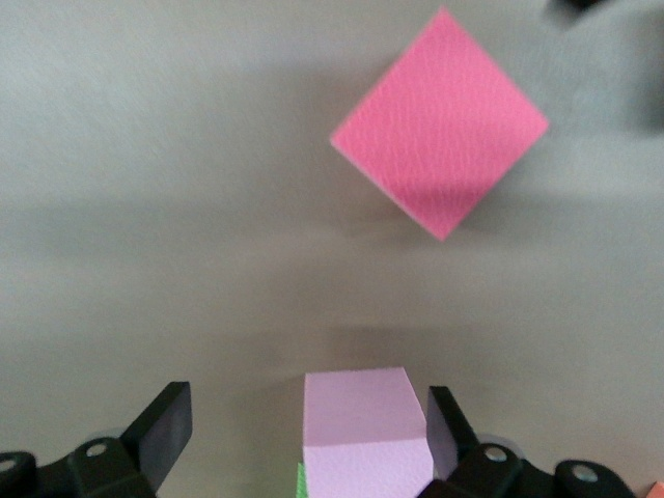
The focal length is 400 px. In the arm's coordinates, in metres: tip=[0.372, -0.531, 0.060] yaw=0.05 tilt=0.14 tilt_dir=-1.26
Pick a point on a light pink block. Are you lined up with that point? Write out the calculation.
Light pink block: at (364, 431)
Going straight down, the gripper lands at: (312, 335)
Gap right in the picture ≈ 0.024 m
Gap up in the picture ≈ -0.022 m
Picture right, in the arm's axes = (cos(yaw), sin(yaw)) = (cos(0.05), sin(0.05)) = (0.999, 0.050)
Picture up, in the arm's axes = (-sin(yaw), cos(yaw)) = (-0.050, 0.999)
Move = gap right × picture right + gap up × picture up = 0.024 × (0.999, 0.050) + (-0.022) × (-0.050, 0.999) = (0.025, -0.021) m
Goal = tip + move = (0.372, -0.531) + (0.025, -0.021) = (0.397, -0.552) m
Distance to move = √(0.025² + (-0.021)²) = 0.033 m
Lined up (within 0.02 m)? 0.033 ≥ 0.02, so no
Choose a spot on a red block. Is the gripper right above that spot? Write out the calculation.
Red block: at (441, 125)
Going straight down, the gripper lands at: (312, 335)
Gap right in the picture ≈ 0.053 m
Gap up in the picture ≈ 0.110 m
Picture right, in the arm's axes = (cos(yaw), sin(yaw)) = (cos(0.05), sin(0.05)) = (0.999, 0.050)
Picture up, in the arm's axes = (-sin(yaw), cos(yaw)) = (-0.050, 0.999)
Move = gap right × picture right + gap up × picture up = 0.053 × (0.999, 0.050) + 0.110 × (-0.050, 0.999) = (0.047, 0.113) m
Goal = tip + move = (0.372, -0.531) + (0.047, 0.113) = (0.419, -0.418) m
Distance to move = √(0.047² + 0.113²) = 0.122 m
Lined up (within 0.02 m)? 0.122 ≥ 0.02, so no
